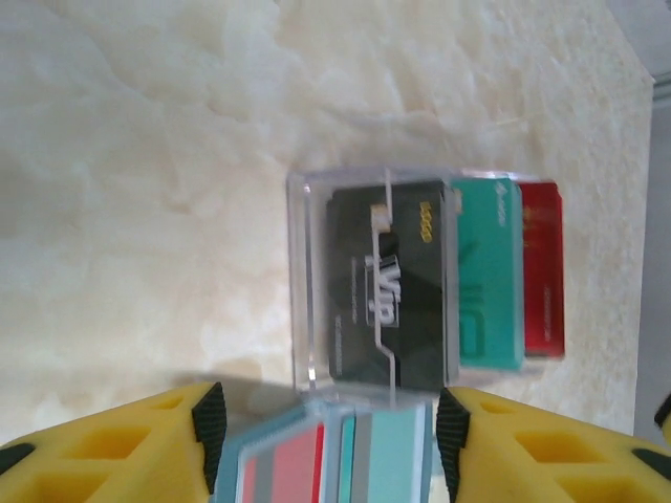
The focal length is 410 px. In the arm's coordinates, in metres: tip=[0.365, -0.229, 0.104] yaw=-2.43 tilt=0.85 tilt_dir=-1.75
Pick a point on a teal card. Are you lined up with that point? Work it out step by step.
Teal card: pixel (490, 212)
Spot straight below the gripper: (180, 348)
Offset right in the image ≈ 0.116 m
Offset up in the image ≈ 0.057 m
Image right, in the arm's axes = (cos(yaw), sin(yaw)) = (cos(-2.43), sin(-2.43)) = (-0.757, -0.653)
Image up, in the arm's axes = (-sin(yaw), cos(yaw)) = (0.653, -0.757)
Move = offset right · image right + offset up · image up = 0.116 · (-0.757, -0.653) + 0.057 · (0.653, -0.757) = (-0.051, -0.119) m
New position = tip + move = (0.365, -0.229) + (-0.051, -0.119) = (0.314, -0.348) m
Distance to move = √((-0.051)² + (-0.119)²) = 0.129 m
Lined up (within 0.02 m)? 0.129 ≥ 0.02, so no
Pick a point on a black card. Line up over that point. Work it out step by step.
Black card: pixel (411, 250)
Spot straight below the gripper: (180, 348)
Offset right in the image ≈ 0.081 m
Offset up in the image ≈ 0.039 m
Image right, in the arm's axes = (cos(yaw), sin(yaw)) = (cos(-2.43), sin(-2.43)) = (-0.757, -0.653)
Image up, in the arm's axes = (-sin(yaw), cos(yaw)) = (0.653, -0.757)
Move = offset right · image right + offset up · image up = 0.081 · (-0.757, -0.653) + 0.039 · (0.653, -0.757) = (-0.036, -0.082) m
New position = tip + move = (0.365, -0.229) + (-0.036, -0.082) = (0.329, -0.311) m
Distance to move = √((-0.036)² + (-0.082)²) = 0.090 m
Already lined up (within 0.02 m)? 0.090 ≥ 0.02, so no
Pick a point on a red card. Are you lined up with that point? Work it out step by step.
Red card: pixel (541, 199)
Spot straight below the gripper: (180, 348)
Offset right in the image ≈ 0.151 m
Offset up in the image ≈ 0.066 m
Image right, in the arm's axes = (cos(yaw), sin(yaw)) = (cos(-2.43), sin(-2.43)) = (-0.757, -0.653)
Image up, in the arm's axes = (-sin(yaw), cos(yaw)) = (0.653, -0.757)
Move = offset right · image right + offset up · image up = 0.151 · (-0.757, -0.653) + 0.066 · (0.653, -0.757) = (-0.071, -0.149) m
New position = tip + move = (0.365, -0.229) + (-0.071, -0.149) = (0.294, -0.378) m
Distance to move = √((-0.071)² + (-0.149)²) = 0.165 m
Lined up (within 0.02 m)? 0.165 ≥ 0.02, so no
